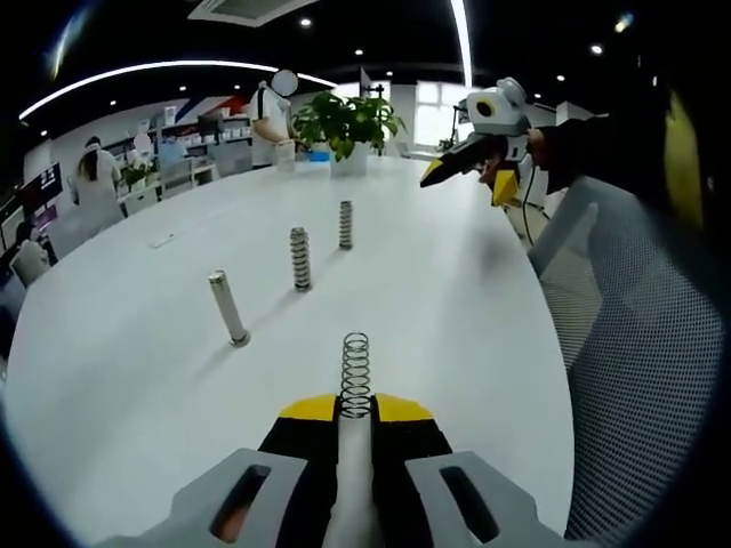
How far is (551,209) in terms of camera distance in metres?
3.378

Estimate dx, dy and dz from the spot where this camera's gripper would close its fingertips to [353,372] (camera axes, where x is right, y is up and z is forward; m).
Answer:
(-0.008, 0.002, 0.032)

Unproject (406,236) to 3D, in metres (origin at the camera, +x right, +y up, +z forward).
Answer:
(0.065, 0.067, 0.337)

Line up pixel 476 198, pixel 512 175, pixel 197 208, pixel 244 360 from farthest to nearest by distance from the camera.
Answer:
pixel 476 198, pixel 197 208, pixel 512 175, pixel 244 360

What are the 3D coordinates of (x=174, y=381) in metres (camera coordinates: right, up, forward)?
(-0.132, -0.069, 0.123)

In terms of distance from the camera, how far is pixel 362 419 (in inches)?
4.78

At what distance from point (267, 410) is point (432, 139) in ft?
18.060

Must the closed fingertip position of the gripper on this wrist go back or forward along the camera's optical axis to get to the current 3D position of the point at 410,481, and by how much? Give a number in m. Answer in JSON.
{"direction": "back", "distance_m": 0.070}

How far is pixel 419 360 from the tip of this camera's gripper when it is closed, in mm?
56

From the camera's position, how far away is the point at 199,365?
0.140m

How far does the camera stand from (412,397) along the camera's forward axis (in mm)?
132

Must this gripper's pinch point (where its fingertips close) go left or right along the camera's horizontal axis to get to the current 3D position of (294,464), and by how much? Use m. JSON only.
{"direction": "left", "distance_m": 0.022}

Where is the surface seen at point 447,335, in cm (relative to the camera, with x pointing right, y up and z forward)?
(6.7, -4.0, 17.7)

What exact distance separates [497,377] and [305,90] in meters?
6.687

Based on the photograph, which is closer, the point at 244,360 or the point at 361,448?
the point at 361,448

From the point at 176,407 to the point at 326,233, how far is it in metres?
0.286

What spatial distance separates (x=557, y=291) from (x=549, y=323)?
86mm

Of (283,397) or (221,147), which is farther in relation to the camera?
(221,147)

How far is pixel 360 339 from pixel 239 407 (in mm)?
97

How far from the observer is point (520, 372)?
5.56 inches

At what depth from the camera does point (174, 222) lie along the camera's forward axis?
1.416 feet

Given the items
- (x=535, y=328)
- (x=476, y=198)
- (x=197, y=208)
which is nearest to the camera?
(x=535, y=328)

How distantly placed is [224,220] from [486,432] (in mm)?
496

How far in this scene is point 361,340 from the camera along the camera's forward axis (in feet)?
0.562

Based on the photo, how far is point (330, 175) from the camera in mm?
831

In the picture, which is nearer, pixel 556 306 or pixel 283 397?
pixel 283 397

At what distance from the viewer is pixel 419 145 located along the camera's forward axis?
4543 millimetres
